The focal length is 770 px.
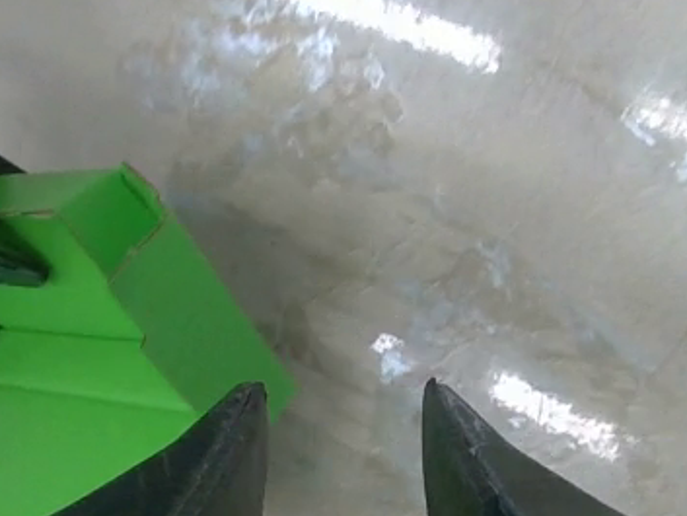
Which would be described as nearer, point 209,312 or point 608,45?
point 209,312

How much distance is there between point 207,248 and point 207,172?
30mm

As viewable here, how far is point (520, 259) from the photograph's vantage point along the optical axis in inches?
9.96

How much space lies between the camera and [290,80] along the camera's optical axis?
285mm

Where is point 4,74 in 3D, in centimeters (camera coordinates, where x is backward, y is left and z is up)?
(-34.3, 15.0, 8.1)

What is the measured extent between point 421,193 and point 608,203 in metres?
0.062

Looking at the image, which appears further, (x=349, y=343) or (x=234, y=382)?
(x=349, y=343)

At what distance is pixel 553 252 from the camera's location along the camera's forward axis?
0.815 feet

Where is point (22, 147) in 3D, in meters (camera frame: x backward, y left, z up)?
(-0.340, 0.142, 0.049)

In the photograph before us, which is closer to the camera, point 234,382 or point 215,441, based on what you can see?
point 215,441

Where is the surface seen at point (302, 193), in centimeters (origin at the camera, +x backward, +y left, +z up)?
(-28.5, 1.5, 2.3)

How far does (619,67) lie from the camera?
0.239 m

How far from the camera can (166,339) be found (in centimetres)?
19.6

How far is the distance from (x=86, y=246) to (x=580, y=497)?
13.7cm

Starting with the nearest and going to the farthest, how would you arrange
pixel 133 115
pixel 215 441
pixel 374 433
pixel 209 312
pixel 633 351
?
pixel 215 441
pixel 209 312
pixel 633 351
pixel 374 433
pixel 133 115

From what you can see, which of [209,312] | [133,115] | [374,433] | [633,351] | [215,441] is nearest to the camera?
[215,441]

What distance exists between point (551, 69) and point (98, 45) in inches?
7.30

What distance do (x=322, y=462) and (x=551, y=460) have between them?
8.5 centimetres

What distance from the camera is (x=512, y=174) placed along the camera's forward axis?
0.253m

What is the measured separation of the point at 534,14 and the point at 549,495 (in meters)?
0.198

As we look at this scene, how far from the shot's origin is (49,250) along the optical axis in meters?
0.230

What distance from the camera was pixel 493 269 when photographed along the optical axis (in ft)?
0.843

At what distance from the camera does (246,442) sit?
0.108 meters
